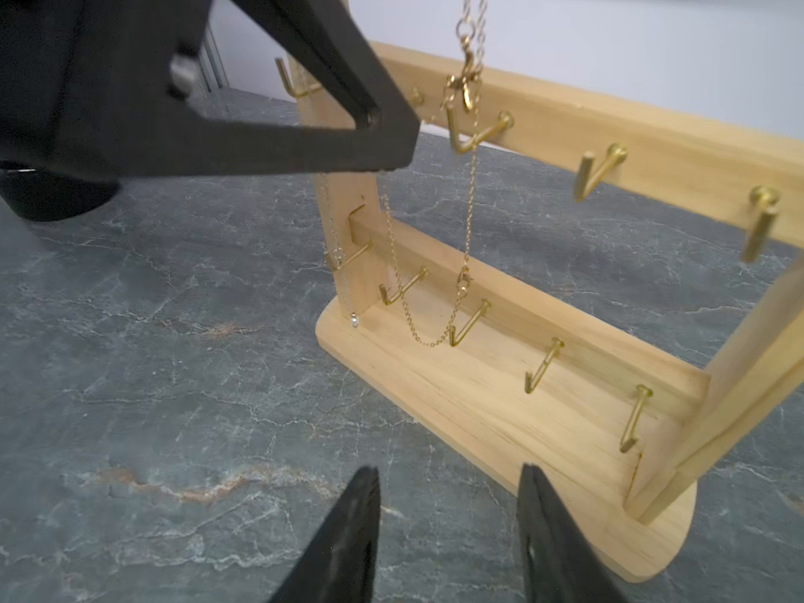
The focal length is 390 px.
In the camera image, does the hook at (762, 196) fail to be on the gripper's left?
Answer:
yes
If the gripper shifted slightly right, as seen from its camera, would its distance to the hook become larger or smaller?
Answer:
smaller
